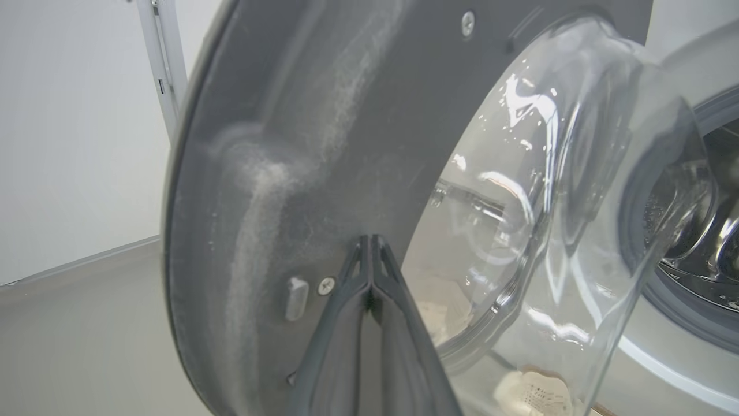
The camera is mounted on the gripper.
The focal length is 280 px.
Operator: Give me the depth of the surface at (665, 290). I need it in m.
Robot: Approximately 0.358 meters
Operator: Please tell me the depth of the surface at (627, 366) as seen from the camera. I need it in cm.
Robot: Approximately 39.8 centimeters
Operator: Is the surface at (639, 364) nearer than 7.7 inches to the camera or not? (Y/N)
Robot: N
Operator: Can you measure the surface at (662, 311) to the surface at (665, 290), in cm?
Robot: Approximately 3.3 centimeters
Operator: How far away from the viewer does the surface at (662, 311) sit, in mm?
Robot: Approximately 367 millimeters
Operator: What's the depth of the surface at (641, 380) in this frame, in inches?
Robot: Approximately 15.3 inches
